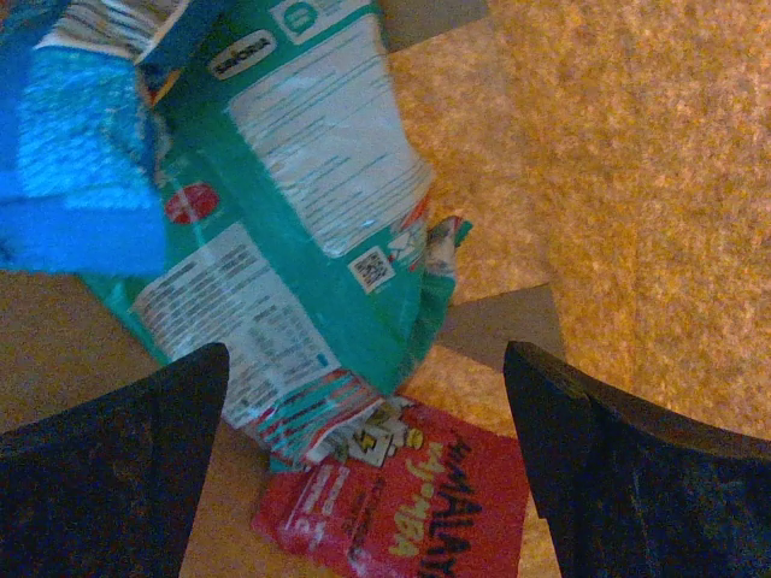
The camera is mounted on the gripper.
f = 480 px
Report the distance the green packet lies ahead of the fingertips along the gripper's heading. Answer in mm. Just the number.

21

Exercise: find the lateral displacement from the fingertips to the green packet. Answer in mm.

left 19

